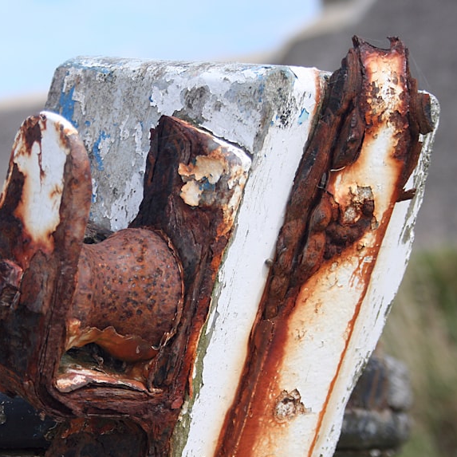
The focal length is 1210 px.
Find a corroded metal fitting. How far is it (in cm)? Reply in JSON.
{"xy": [103, 285], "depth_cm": 67.4}
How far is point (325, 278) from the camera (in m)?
0.749
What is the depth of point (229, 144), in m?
0.710
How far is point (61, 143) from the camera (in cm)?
63.4
